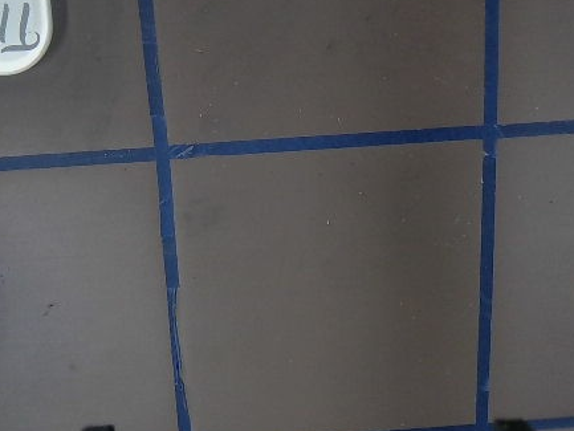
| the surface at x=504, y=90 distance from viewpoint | 44.3 centimeters |
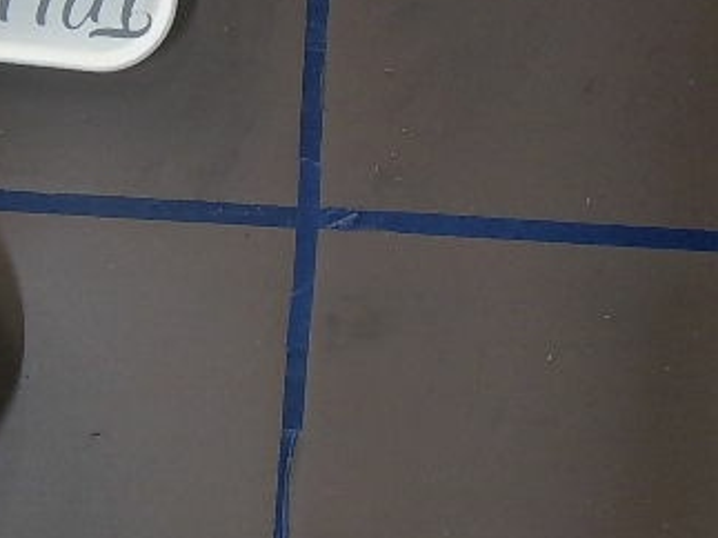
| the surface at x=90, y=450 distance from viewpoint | 48.9 centimeters |
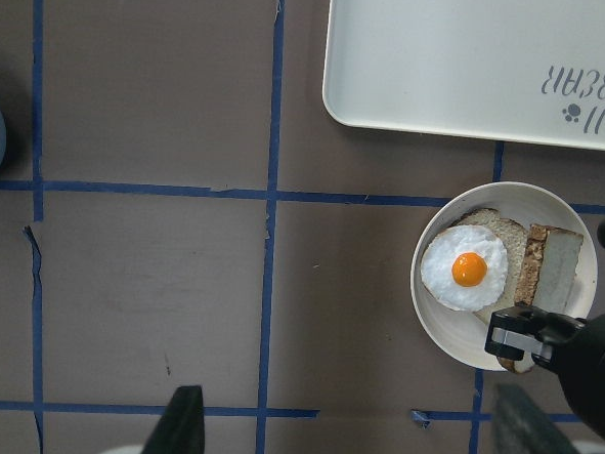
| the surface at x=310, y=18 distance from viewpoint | 48.6 centimeters |
